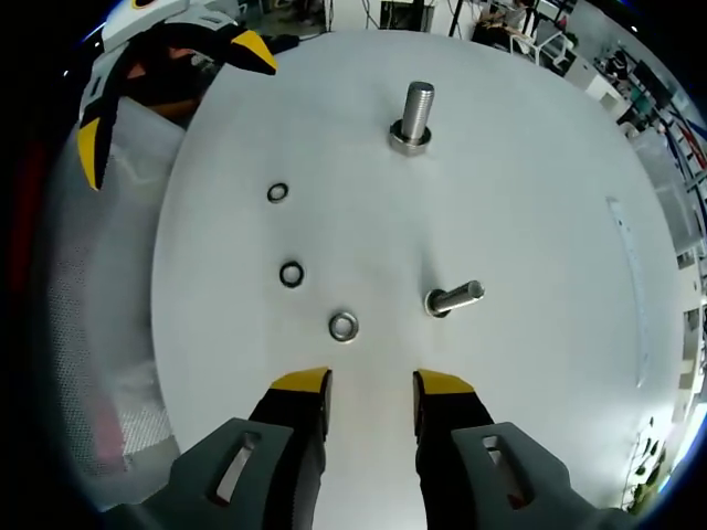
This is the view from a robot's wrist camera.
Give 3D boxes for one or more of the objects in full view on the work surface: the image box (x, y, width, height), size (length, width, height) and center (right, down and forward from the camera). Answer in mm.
silver metal bolt: [424, 280, 61, 38], [16, 12, 61], [52, 18, 119] mm

